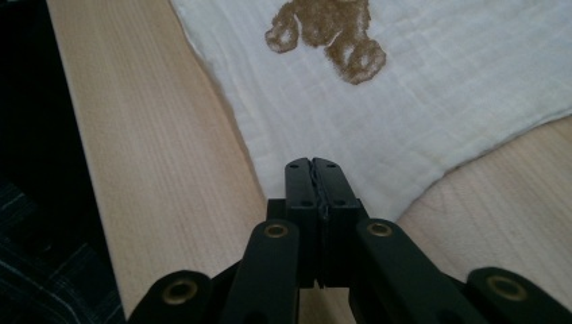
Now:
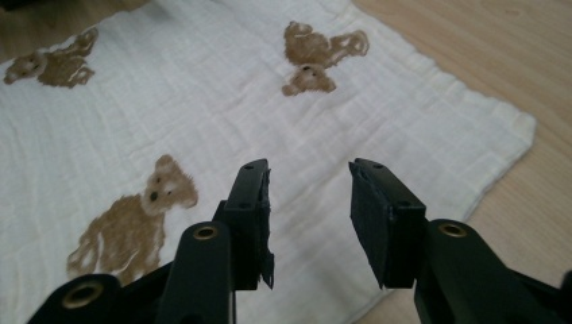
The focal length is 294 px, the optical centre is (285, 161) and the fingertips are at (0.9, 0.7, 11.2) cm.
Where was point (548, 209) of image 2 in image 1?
out of view
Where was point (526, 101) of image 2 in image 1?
out of view
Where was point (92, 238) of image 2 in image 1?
[287, 19]
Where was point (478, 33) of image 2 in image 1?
out of view
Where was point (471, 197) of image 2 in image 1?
out of view
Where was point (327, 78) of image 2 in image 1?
out of view
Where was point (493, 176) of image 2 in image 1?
out of view
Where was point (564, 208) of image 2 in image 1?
out of view
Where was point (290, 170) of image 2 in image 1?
out of view
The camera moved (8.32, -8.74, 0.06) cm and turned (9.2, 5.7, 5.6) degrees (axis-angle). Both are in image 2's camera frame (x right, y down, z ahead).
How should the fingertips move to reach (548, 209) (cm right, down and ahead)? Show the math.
Match in image 1: out of view, so can't triangulate
Depth ~ 14.3 cm
Right of the camera = (x - centre x) * depth / focal length = (548 - 285) * 14.3 / 294 = 12.8 cm
Down from the camera = (y - centre y) * depth / focal length = (209 - 161) * 14.3 / 294 = 2.3 cm
From the fingertips = (right, down, depth) - fingertips = (12.8, 2.3, 14.3) - (0.9, 0.7, 11.2) = (11.9, 1.6, 3.1) cm
Between the fingers? no
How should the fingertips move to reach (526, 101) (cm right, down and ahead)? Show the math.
Match in image 1: out of view, so can't triangulate
Depth ~ 17.6 cm
Right of the camera ~ 14.6 cm
Down from the camera ~ -3.6 cm
From the fingertips = (right, down, depth) - fingertips = (14.6, -3.6, 17.6) - (0.9, 0.7, 11.2) = (13.7, -4.3, 6.4) cm
Between the fingers? no
